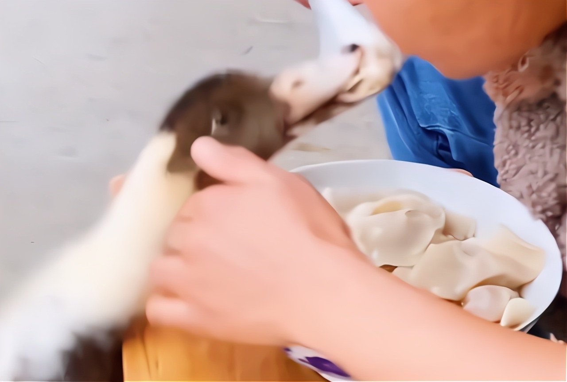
Query: I need the length of the dumpling near x=467, y=269. Answer in inches.
Result: Approximately 3.4 inches
Query: What's the camera depth reading for the pile of dumpling near x=443, y=252, in inches?
Result: Approximately 15.5 inches
Query: How far is the dumpling near x=467, y=269 from where the picture was taken, in inches?
Result: Approximately 15.4 inches
